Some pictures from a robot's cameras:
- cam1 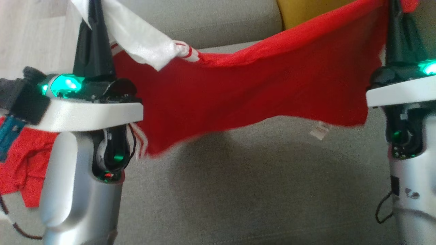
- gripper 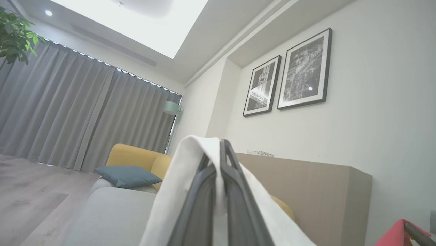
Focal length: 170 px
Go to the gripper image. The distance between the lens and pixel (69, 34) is 2.95 metres.
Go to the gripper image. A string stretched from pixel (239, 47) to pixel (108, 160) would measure 2.44 metres.
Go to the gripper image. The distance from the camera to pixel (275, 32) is 1.67 metres.
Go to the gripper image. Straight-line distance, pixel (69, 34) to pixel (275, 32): 3.68 metres.
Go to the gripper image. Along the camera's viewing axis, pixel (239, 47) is 2.01 metres out.
